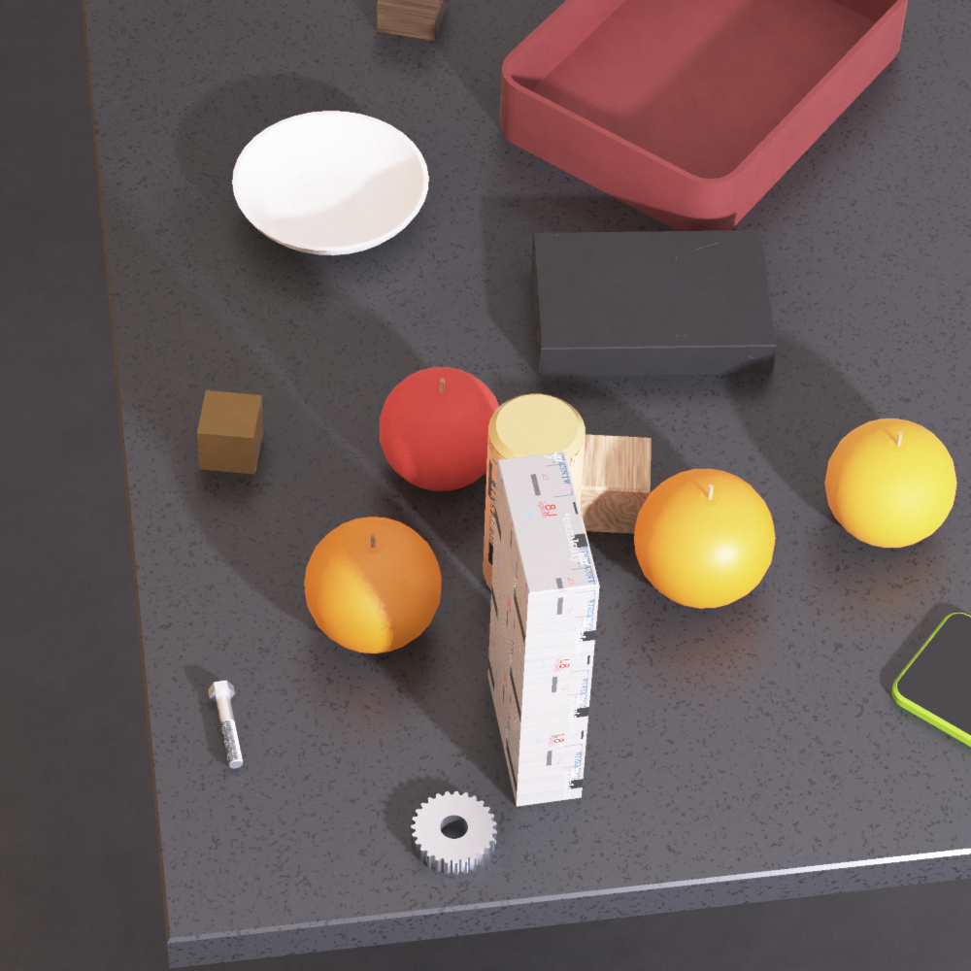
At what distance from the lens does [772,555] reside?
180.5 centimetres

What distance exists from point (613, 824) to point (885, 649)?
0.199 meters

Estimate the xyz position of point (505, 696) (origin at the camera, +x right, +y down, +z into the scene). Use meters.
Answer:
(0.011, 0.115, 1.679)

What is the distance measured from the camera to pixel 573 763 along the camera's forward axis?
166.7 centimetres

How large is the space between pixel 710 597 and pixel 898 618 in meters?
0.117

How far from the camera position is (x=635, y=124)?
2.024 m

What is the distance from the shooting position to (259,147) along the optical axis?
77.79 inches

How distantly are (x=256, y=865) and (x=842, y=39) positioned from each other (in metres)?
0.749

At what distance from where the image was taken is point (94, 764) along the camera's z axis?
2.835 meters

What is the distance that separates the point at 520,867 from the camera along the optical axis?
1667mm

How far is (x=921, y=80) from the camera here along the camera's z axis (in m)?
2.062

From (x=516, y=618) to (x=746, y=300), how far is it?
1.241 ft

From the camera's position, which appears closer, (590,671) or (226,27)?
(590,671)

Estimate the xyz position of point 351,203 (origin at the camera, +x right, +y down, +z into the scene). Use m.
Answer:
(-0.086, -0.180, 1.972)

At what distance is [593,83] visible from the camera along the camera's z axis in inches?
80.64

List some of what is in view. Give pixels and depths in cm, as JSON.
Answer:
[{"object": "block", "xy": [615, 482], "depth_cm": 178.4}, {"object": "box", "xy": [541, 626], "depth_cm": 156.4}]

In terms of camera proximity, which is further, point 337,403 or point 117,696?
point 117,696

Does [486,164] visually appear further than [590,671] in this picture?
Yes
